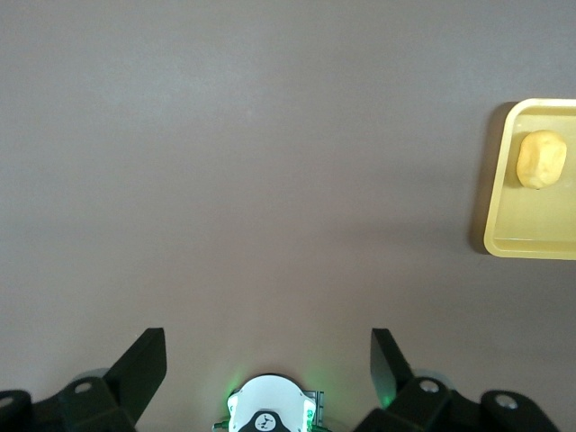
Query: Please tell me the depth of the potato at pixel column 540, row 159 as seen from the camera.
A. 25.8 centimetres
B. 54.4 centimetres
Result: B
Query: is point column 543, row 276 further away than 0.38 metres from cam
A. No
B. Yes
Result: B
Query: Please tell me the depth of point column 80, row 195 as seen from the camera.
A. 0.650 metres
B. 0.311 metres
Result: A
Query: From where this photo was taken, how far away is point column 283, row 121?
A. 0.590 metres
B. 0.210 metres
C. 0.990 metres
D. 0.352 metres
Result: A
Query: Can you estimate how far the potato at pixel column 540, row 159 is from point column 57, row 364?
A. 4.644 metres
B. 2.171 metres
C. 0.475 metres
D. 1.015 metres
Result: D
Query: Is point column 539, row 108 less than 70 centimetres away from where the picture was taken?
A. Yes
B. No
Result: A
